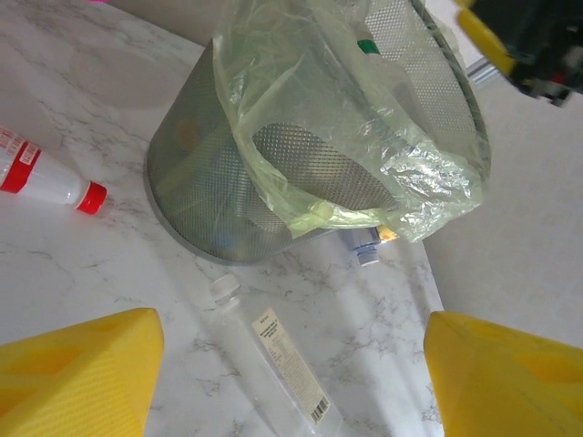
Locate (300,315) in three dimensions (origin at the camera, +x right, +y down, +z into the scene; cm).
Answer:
(1.3, 13.2, 47.7)

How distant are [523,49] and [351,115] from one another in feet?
0.346

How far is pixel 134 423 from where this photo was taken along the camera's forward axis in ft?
0.265

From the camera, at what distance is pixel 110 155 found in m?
0.388

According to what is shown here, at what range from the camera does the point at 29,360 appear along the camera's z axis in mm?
69

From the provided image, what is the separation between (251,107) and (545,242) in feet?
2.242

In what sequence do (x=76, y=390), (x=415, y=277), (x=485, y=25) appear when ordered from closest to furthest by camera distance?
(x=76, y=390), (x=485, y=25), (x=415, y=277)

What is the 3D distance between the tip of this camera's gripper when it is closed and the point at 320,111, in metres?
0.141

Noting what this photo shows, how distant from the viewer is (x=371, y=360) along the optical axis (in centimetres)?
53.2

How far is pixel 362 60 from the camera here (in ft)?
0.647

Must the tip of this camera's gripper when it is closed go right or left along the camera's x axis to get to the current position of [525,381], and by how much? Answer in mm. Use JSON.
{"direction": "right", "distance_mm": 39}

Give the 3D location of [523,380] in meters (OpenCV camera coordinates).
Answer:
(0.040, 0.028, 0.061)

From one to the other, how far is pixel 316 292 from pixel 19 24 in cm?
47.4

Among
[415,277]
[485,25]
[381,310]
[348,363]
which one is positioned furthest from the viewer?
[415,277]

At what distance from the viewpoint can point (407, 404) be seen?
1.801 ft

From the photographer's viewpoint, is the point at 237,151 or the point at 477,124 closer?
the point at 237,151

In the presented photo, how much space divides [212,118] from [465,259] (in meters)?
0.680

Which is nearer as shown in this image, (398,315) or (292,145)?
(292,145)

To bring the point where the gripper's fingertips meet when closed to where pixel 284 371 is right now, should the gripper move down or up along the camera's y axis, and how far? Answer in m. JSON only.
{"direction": "down", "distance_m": 0.127}

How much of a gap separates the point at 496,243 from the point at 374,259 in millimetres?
323

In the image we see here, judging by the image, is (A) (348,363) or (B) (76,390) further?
(A) (348,363)

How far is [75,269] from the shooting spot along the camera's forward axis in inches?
12.75

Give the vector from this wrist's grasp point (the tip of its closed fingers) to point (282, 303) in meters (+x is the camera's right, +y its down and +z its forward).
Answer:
(-0.011, 0.083, 0.370)

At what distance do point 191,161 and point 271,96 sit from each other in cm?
14.3

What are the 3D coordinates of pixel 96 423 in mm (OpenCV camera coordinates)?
(-37, 39, 66)

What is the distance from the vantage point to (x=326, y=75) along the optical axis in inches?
7.64

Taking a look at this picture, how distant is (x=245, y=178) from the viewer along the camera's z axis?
307 mm
